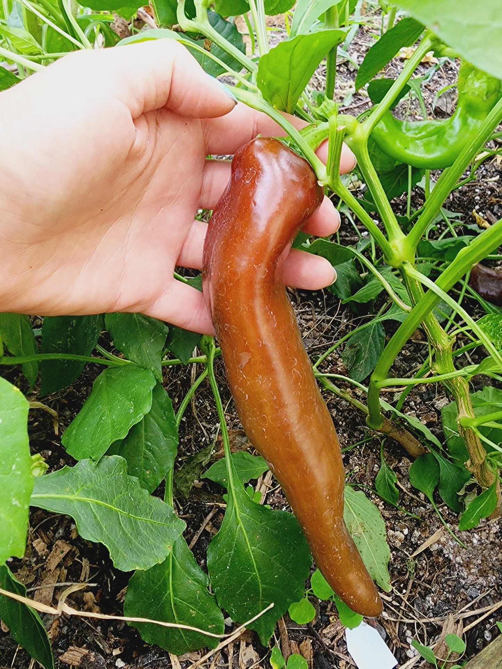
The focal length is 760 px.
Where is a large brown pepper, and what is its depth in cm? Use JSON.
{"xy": [280, 352], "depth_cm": 30.3}
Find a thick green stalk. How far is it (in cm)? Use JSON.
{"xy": [399, 83], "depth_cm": 27.7}
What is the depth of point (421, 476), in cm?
40.5
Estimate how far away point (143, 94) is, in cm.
31.2
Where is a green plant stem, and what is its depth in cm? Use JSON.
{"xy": [220, 417], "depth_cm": 38.9}
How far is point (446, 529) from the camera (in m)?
0.409
